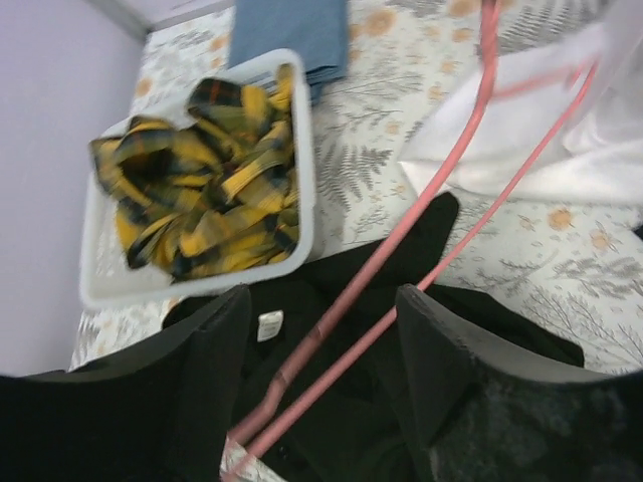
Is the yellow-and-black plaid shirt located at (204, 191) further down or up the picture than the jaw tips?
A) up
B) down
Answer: A)
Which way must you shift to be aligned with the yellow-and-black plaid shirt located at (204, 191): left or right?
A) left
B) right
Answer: A)
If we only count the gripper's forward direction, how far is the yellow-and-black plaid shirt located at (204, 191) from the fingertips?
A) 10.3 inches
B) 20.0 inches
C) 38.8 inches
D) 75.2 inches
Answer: A)
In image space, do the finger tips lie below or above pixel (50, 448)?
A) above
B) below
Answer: A)
